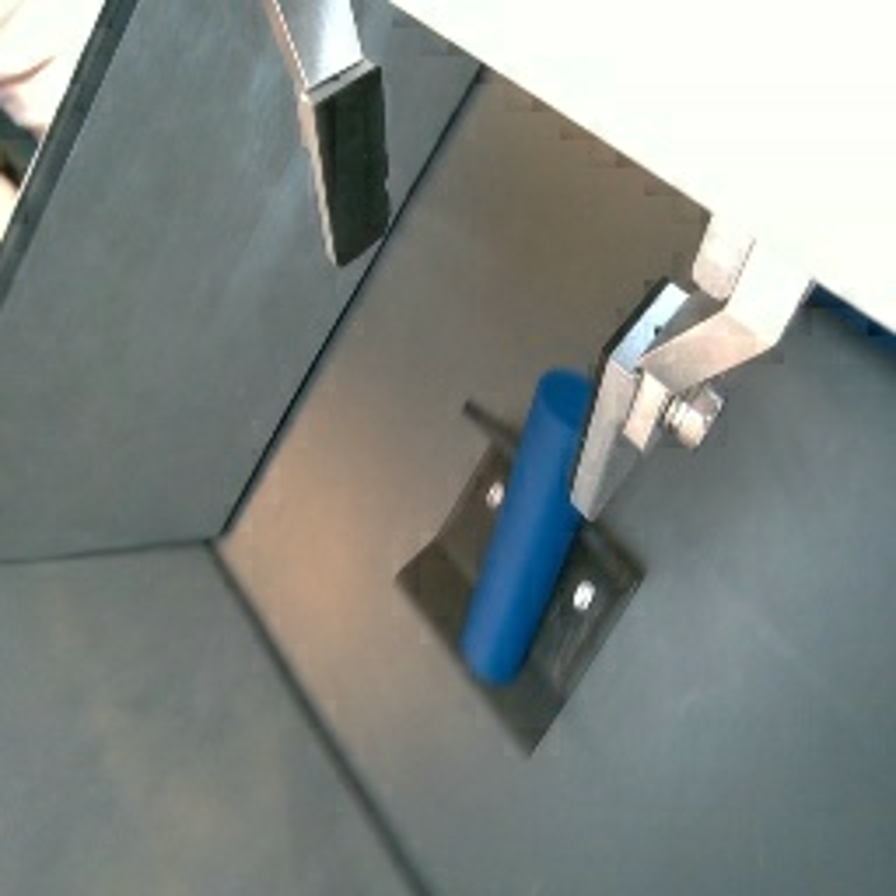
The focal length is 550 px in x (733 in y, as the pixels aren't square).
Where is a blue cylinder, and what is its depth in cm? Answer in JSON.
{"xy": [537, 526], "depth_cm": 27.1}
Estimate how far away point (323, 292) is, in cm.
43.4
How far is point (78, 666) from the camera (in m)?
0.411
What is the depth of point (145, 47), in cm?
37.1
